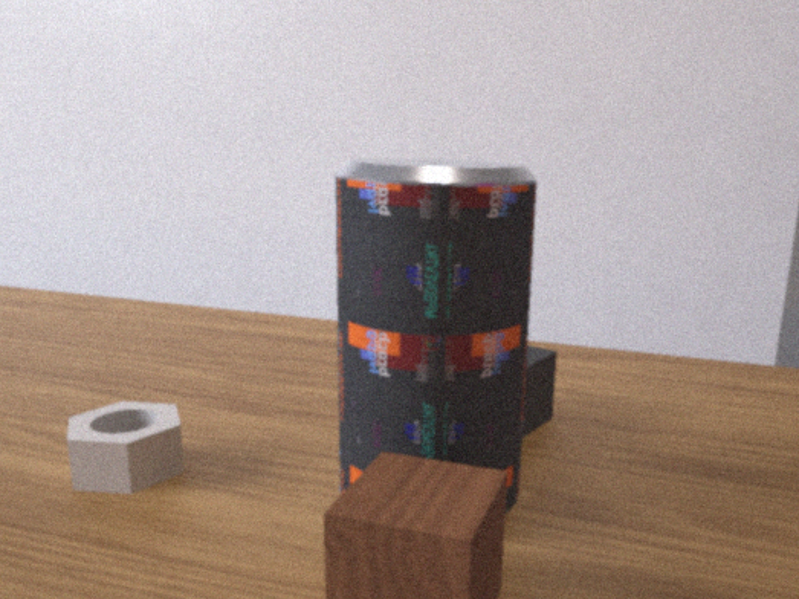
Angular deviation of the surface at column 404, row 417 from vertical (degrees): 0
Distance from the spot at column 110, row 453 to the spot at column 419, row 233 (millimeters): 144
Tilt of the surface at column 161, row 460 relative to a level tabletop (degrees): 90
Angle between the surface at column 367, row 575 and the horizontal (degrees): 90
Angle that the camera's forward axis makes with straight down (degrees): 77
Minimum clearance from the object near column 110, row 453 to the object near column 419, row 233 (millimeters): 65
